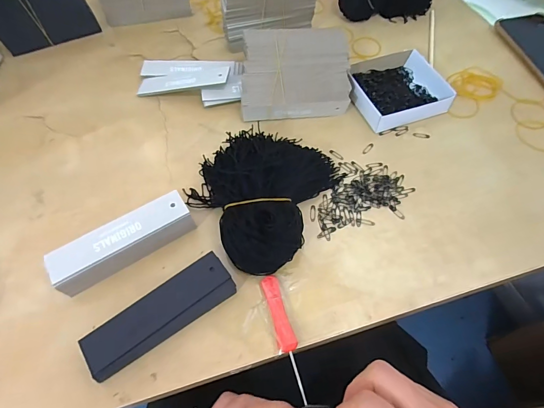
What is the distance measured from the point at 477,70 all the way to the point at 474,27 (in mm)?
106

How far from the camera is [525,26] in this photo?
53.3 centimetres

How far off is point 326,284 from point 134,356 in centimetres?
17.2

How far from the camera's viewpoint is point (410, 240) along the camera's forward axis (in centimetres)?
33.3

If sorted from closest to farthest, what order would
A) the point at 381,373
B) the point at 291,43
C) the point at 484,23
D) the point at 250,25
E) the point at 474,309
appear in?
1. the point at 381,373
2. the point at 291,43
3. the point at 250,25
4. the point at 484,23
5. the point at 474,309

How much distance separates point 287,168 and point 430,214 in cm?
15.5

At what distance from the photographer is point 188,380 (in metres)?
0.271

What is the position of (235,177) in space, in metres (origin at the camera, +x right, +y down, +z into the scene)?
(-0.037, -0.026, 0.339)

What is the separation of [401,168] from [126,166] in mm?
314

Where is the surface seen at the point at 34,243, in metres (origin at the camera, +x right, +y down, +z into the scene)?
(-0.234, 0.039, 0.331)

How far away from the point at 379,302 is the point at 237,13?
402mm

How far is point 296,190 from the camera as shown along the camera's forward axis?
0.343 metres

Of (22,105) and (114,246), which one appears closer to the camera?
(114,246)

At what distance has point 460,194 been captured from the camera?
0.362 metres

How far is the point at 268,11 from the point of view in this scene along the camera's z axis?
1.508ft

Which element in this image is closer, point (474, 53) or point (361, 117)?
point (361, 117)

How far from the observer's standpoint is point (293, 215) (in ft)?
1.031

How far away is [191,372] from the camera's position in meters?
0.274

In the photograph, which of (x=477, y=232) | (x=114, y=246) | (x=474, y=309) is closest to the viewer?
(x=114, y=246)

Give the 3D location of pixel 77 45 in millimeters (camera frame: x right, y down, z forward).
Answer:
(-287, -235, 498)

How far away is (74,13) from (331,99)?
39.4cm

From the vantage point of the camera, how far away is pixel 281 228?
297mm

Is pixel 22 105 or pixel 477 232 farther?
pixel 22 105
